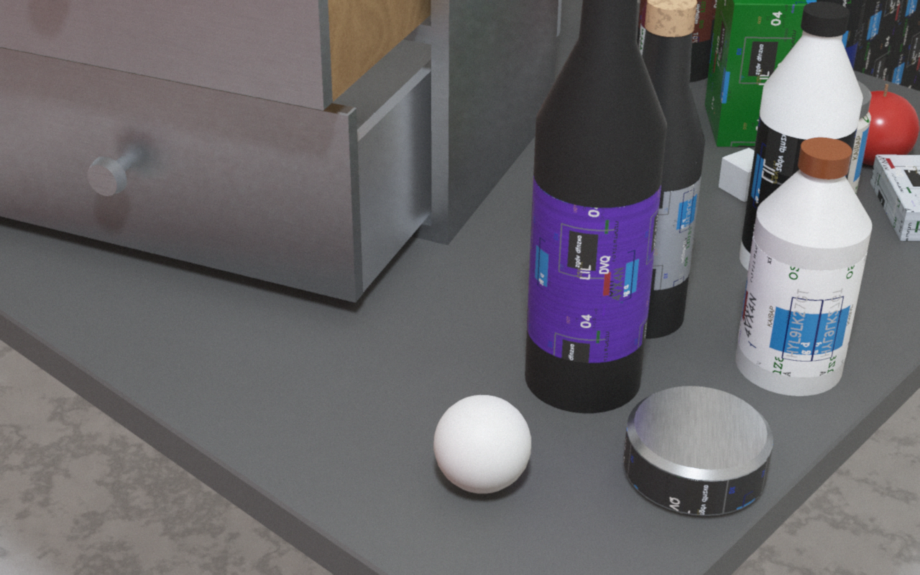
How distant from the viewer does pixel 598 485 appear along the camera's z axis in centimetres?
80.6

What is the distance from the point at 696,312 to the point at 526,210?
18.0 cm

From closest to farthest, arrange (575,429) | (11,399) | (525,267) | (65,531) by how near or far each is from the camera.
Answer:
(575,429) → (525,267) → (65,531) → (11,399)

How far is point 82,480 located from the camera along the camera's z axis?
194.0cm

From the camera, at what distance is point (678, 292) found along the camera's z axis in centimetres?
91.9

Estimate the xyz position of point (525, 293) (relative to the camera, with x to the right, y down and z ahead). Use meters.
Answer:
(0.047, 0.004, 0.976)

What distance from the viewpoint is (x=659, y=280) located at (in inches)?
35.64

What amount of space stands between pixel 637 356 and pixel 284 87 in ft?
0.90

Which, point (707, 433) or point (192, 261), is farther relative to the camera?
point (192, 261)

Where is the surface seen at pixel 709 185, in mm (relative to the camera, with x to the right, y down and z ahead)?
(203, -83, 1110)

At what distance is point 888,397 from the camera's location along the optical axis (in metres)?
0.89

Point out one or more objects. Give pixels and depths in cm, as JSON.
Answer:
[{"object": "ball", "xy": [482, 444], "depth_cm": 76.5}, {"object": "bottle", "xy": [804, 276], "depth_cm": 83.1}]

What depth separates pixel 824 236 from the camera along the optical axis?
32.20 inches

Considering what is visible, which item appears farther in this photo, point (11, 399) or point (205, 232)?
point (11, 399)

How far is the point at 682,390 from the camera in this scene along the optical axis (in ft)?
2.71

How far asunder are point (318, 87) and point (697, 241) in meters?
0.36

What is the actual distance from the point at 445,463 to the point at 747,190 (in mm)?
424

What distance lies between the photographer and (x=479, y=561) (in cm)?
75.3
